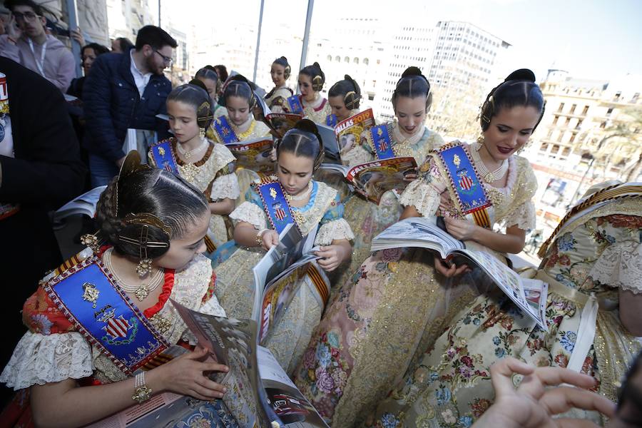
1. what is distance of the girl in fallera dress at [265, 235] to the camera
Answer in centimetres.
113.7 centimetres.
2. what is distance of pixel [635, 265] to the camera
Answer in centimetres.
80.7 centimetres.
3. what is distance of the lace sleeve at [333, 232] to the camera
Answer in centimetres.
125.0 centimetres.
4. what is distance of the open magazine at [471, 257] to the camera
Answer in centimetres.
89.2 centimetres.
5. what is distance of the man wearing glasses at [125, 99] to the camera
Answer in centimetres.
173.6 centimetres.
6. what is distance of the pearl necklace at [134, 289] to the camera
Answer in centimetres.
78.3 centimetres.
